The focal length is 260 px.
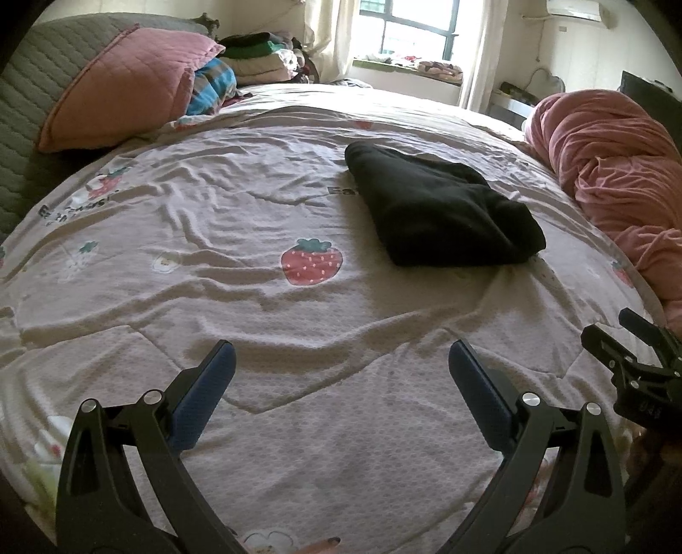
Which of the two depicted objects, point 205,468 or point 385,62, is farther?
point 385,62

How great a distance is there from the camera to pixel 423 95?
7.604 ft

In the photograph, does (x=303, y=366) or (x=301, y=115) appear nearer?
(x=303, y=366)

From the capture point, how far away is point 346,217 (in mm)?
303

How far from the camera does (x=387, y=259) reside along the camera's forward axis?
250mm

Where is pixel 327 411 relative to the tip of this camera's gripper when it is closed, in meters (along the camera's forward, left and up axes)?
(0.010, 0.008, -0.048)

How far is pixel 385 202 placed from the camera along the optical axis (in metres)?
0.246

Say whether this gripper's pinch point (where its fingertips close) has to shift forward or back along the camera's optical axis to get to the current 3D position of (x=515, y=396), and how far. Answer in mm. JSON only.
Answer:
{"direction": "back", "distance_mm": 65}

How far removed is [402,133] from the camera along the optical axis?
0.578 metres

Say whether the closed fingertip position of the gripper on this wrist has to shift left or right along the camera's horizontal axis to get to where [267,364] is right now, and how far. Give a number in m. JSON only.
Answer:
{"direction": "left", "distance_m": 0.047}

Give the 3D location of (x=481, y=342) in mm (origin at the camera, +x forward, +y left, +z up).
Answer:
(183, -112, -56)

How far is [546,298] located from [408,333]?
0.614 ft

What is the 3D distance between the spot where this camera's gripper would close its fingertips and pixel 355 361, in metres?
0.044

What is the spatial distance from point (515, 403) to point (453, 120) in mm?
1260

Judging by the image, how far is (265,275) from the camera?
22.0 cm

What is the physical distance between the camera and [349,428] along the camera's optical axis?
133 millimetres

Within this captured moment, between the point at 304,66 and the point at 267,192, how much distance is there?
6.612ft

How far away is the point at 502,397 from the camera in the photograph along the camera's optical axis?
0.217 ft

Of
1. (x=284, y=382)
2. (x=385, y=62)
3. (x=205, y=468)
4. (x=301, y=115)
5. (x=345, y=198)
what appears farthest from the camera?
(x=385, y=62)

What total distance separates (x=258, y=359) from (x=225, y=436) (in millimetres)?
57

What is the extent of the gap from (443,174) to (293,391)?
337 mm

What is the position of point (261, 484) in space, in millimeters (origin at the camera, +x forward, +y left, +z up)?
(102, 42, -114)

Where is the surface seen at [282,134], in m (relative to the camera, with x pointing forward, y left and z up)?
(0.494, 0.123, 0.291)

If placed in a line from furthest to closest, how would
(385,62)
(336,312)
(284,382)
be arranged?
(385,62)
(336,312)
(284,382)

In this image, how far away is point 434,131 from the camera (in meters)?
0.671

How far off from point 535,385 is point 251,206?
0.355 meters
